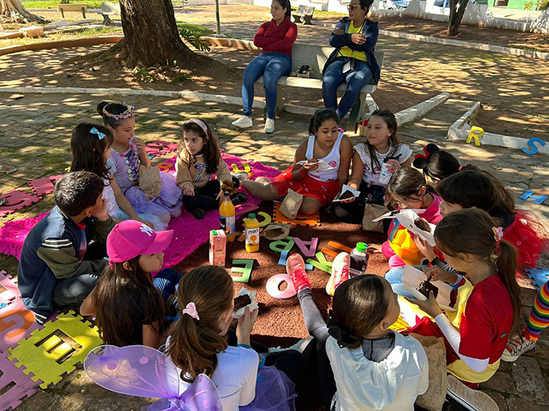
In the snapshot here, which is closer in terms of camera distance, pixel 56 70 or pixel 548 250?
pixel 548 250

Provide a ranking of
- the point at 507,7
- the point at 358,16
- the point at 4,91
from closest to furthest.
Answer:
the point at 358,16 < the point at 4,91 < the point at 507,7

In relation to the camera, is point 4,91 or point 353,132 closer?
point 353,132

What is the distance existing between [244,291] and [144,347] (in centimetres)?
104

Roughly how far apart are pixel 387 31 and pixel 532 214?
16.7m

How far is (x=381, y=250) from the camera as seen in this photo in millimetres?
3982

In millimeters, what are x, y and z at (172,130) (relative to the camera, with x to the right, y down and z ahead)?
(-1667, -1235, 6738)

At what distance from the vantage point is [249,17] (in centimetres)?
2345

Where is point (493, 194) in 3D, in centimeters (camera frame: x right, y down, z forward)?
(156, -8, 293)

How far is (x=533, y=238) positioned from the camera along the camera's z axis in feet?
11.1

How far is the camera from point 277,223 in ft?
14.1

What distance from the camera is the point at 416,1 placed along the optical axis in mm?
21922

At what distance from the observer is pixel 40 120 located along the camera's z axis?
7031mm

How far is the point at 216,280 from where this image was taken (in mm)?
1996

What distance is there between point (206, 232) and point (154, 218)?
1.79 feet

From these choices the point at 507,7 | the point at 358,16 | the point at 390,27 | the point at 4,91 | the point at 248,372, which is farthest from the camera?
the point at 507,7

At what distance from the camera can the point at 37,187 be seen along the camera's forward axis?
15.9ft

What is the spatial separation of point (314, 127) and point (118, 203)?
7.23 ft

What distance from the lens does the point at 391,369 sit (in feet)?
6.42

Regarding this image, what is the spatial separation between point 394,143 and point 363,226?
3.17 feet

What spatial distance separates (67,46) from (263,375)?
555 inches

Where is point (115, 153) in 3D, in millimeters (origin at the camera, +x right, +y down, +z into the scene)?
(-1594, -519, 4121)

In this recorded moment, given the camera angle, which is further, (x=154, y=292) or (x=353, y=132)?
(x=353, y=132)
